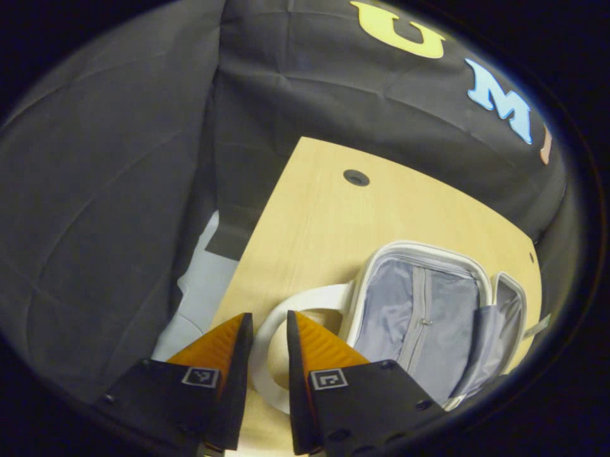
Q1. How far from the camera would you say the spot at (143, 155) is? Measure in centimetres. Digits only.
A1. 44.8

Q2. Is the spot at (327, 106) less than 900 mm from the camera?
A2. yes

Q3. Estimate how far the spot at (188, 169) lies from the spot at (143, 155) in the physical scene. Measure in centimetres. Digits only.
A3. 26.5

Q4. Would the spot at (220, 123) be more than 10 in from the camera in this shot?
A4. yes

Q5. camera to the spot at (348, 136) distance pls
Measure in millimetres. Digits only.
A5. 711

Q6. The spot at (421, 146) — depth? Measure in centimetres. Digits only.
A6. 65.2

